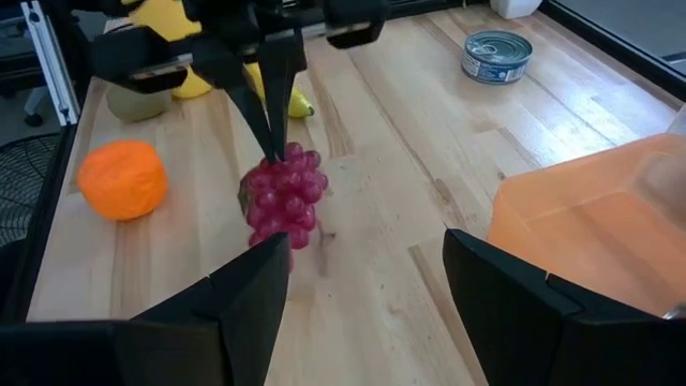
<question>Suppose the banana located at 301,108 and the orange fruit located at 122,177 trade spots. Would the banana then be the one farther right in the image?</question>
<answer>no</answer>
<question>If pixel rows were numbered from the bottom of the photo upward, which of the banana or the orange fruit located at 122,177 would sit on a lower-numbered row?</question>
<answer>the orange fruit</answer>
<question>Would turning the camera right reduce the error in centring the orange fruit located at 122,177?</question>
<answer>no</answer>
